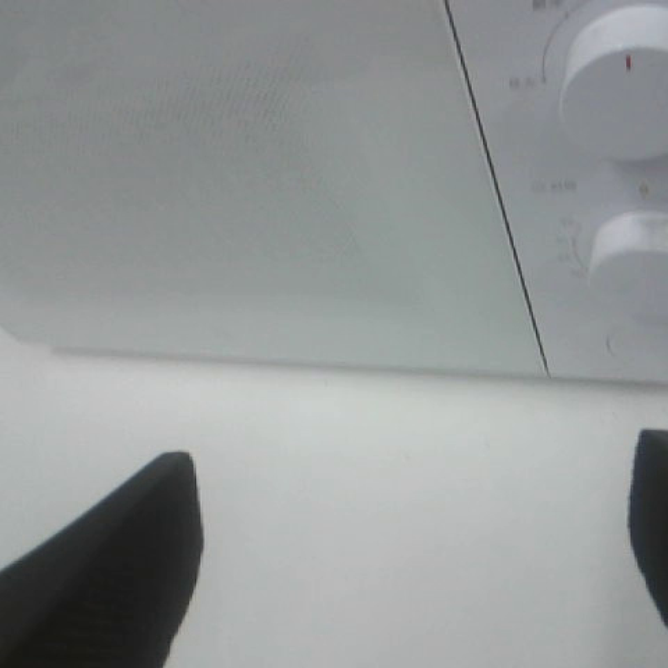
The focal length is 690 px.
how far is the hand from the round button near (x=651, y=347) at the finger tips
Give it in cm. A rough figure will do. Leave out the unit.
19
